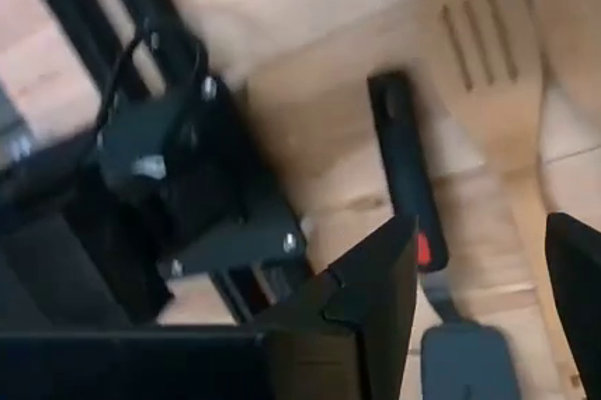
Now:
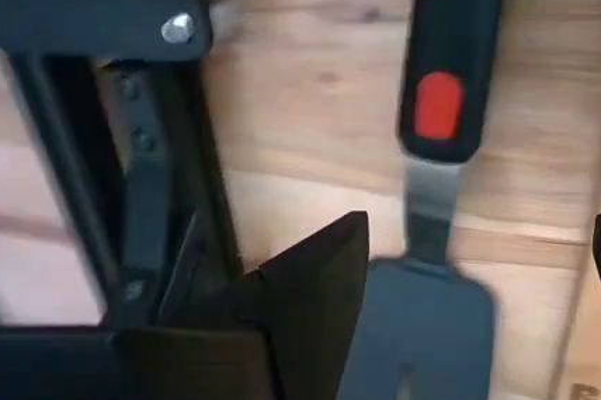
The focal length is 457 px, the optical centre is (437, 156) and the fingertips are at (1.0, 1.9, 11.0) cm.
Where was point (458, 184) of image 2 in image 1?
[448, 278]
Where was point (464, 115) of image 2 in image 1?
[431, 248]
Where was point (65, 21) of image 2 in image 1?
[237, 252]
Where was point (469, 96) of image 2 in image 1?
[427, 239]
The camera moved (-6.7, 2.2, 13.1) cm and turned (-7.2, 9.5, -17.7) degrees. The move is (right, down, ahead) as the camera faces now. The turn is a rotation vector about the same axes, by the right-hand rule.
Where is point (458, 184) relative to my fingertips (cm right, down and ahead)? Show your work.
Same point in image 1: (448, 278)
Lens distortion: small
Without the rotation = (448, 278) rotated by (7.2, -9.5, 17.7) degrees = (345, 206)
Parallax in x = 345 - 458 = -113 px
Pixels from centre = 345 - 437 = -92 px
Depth = (focal length · move right - pixels from centre · move ahead) / parallax = (457 · (-6.7) - (-92) · 13.1) / (-113) = (-3061.9 - (-1205.2)) / (-113) = -1856.7 / (-113) = 16.4 cm
Right of the camera = (x - centre x) · depth / focal length = (458 - 437) · 16.4 / 457 = 0.8 cm
Down from the camera = (y - centre y) · depth / focal length = (184 - 156) · 16.4 / 457 = 1.0 cm
Offset = (right, down, depth) - fingertips = (0.8, 1.0, 16.4) - (1.0, 1.9, 11.0) = (-0.2, -0.9, 5.4) cm
Is that point where the fingertips would close? no
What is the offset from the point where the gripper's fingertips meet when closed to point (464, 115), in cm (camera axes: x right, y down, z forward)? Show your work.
Same point in image 1: (431, 248)
Lens distortion: small
Without the rotation = (431, 248) rotated by (7.2, -9.5, 17.7) degrees = (337, 174)
Parallax in x = 337 - 464 = -127 px
Pixels from centre = 337 - 437 = -100 px
Depth = (focal length · move right - pixels from centre · move ahead) / parallax = (457 · (-6.7) - (-100) · 13.1) / (-127) = (-3061.9 - (-1310)) / (-127) = -1751.9 / (-127) = 13.8 cm
Right of the camera = (x - centre x) · depth / focal length = (464 - 437) · 13.8 / 457 = 0.8 cm
Down from the camera = (y - centre y) · depth / focal length = (115 - 156) · 13.8 / 457 = -1.2 cm
Offset = (right, down, depth) - fingertips = (0.8, -1.2, 13.8) - (1.0, 1.9, 11.0) = (-0.2, -3.1, 2.8) cm
Is that point where the fingertips would close? no
